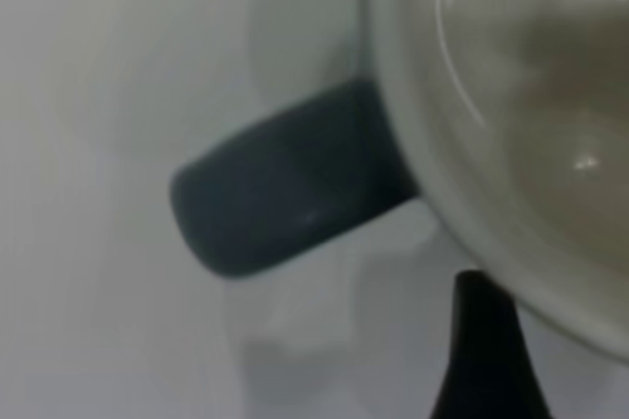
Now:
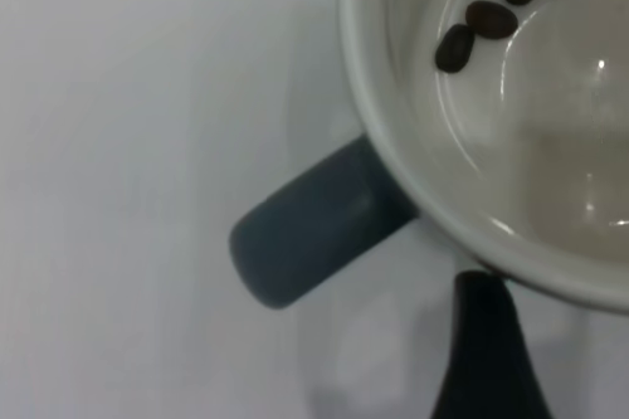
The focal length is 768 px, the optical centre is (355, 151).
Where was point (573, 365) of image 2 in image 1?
out of view
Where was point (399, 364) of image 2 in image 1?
out of view
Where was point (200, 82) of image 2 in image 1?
out of view
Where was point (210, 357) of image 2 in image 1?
out of view
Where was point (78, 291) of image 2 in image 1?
out of view
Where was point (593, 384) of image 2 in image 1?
out of view
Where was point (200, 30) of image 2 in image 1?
out of view
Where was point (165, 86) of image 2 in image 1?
out of view
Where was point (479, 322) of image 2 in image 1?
on the gripper
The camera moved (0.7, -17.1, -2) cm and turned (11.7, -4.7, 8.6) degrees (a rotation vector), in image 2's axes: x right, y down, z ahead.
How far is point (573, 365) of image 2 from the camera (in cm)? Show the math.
Same point in image 1: out of view, so can't triangulate
Depth by eye ~ 18.8 cm
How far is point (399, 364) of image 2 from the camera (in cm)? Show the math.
Same point in image 1: out of view, so can't triangulate
Depth by eye ~ 19.7 cm
